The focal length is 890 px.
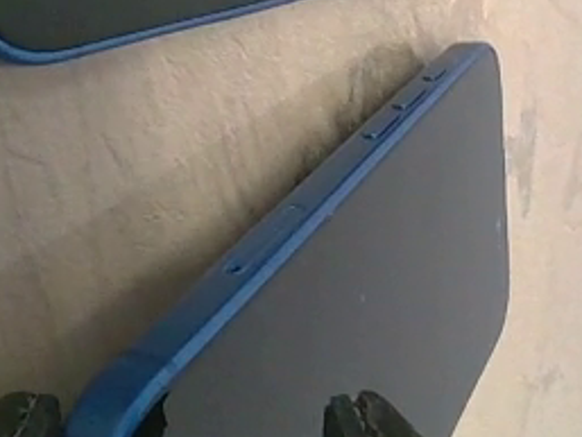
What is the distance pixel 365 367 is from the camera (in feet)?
0.475

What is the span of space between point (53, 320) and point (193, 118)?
0.035m

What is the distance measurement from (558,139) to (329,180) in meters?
0.179

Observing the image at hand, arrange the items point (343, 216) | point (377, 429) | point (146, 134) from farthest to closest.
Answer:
point (343, 216) > point (146, 134) > point (377, 429)

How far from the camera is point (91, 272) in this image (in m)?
0.104

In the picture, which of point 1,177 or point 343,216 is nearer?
point 1,177

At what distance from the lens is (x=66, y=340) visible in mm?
102

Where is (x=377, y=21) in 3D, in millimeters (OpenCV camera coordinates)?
(16, -37, 169)

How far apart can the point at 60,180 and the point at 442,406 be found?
4.43 inches

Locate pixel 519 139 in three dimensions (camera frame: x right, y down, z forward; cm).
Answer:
(6.4, -2.3, 25.7)

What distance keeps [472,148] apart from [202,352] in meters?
0.110

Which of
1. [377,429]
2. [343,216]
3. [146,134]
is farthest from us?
[343,216]

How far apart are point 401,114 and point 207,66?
0.167ft

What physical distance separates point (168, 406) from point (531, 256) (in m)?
0.202

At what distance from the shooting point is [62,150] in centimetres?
9.8

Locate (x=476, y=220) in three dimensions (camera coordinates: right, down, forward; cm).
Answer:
(4.0, 0.0, 20.2)

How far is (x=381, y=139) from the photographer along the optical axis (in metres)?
0.151

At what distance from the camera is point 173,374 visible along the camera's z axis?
9.4 centimetres

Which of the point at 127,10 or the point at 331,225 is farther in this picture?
the point at 331,225

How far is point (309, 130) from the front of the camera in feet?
0.487

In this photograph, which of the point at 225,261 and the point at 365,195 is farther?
the point at 365,195

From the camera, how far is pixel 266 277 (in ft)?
0.368

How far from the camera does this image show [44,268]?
0.319ft
